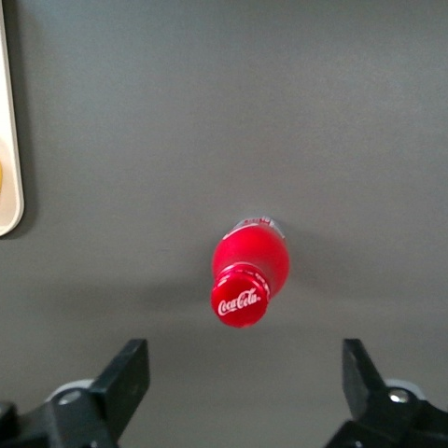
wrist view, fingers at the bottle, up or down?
Up
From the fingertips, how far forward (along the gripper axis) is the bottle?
~4.1 centimetres
